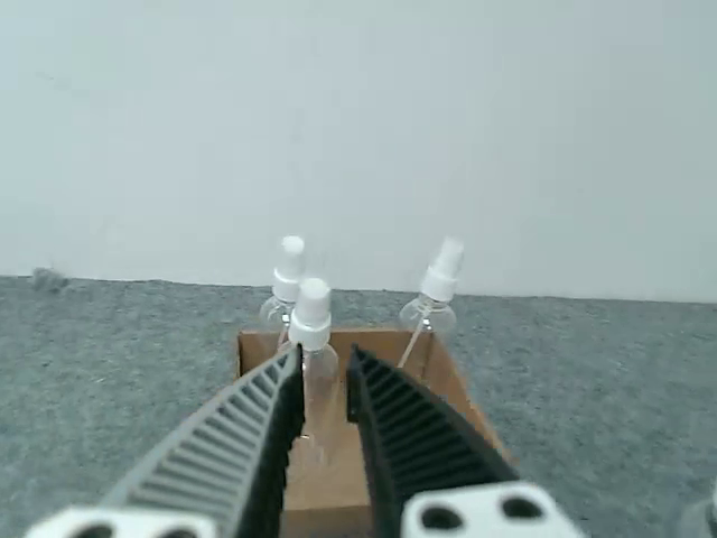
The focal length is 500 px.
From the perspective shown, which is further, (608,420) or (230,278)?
(230,278)

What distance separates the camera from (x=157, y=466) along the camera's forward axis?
0.086 m

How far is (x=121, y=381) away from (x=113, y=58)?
26.2 centimetres

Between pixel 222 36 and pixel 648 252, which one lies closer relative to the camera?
pixel 222 36

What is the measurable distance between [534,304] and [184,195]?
40.0 centimetres

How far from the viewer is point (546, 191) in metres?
0.535

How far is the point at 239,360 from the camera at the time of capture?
1.177 feet

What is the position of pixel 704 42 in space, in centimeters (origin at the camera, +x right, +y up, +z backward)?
(32.8, 21.7, -47.5)

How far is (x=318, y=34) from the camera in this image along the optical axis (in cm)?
42.9

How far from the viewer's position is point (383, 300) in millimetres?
549

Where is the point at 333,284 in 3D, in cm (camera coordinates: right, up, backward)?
(-2.6, -1.4, -55.6)

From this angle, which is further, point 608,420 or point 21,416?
point 608,420

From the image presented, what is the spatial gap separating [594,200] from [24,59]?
55.2cm

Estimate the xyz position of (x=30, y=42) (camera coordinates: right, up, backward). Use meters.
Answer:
(-0.260, 0.183, -0.401)

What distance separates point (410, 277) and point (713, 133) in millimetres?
347

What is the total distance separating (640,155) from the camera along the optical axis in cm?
52.8

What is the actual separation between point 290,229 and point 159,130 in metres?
0.151

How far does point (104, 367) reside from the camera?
40.9 cm

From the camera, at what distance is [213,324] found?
0.475 meters

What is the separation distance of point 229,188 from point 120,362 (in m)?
0.184

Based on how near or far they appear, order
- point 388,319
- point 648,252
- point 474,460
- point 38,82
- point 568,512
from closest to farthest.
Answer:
1. point 474,460
2. point 568,512
3. point 38,82
4. point 388,319
5. point 648,252

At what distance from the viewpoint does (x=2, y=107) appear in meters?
0.423

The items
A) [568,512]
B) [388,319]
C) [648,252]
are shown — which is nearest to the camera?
[568,512]
